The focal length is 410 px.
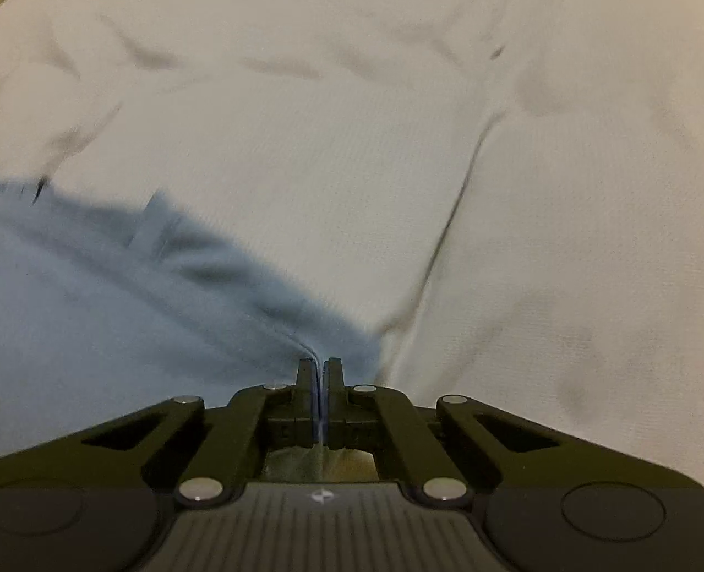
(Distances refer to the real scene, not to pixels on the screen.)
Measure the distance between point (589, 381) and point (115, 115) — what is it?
1.359 feet

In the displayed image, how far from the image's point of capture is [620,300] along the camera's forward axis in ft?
0.641

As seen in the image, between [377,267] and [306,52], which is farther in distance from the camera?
[306,52]

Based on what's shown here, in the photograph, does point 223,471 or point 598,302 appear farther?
point 598,302

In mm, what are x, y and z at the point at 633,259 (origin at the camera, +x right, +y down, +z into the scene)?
(167, -15, 203)

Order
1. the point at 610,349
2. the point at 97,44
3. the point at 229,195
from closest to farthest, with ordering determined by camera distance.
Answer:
the point at 610,349
the point at 229,195
the point at 97,44

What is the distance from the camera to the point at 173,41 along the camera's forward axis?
1.154 feet

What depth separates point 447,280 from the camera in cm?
23.4

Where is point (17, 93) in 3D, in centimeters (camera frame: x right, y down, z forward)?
(-41.8, -24.5, 35.1)

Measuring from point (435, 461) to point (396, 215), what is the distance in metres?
0.204

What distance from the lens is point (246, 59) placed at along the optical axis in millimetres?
328

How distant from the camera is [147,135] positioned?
0.294 metres

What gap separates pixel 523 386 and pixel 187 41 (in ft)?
1.397

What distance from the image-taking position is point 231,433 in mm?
75

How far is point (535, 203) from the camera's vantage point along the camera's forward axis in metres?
0.241

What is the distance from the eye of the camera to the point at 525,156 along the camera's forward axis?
26.1 cm

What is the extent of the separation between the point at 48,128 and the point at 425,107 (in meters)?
0.365

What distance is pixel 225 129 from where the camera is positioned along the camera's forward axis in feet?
0.957

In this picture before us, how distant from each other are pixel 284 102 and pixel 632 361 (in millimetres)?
301

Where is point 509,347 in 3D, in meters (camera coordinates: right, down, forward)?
(0.083, 0.032, 0.205)

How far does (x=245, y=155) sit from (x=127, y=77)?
0.196 meters

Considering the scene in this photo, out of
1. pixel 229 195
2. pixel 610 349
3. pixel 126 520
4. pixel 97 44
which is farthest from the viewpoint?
pixel 97 44
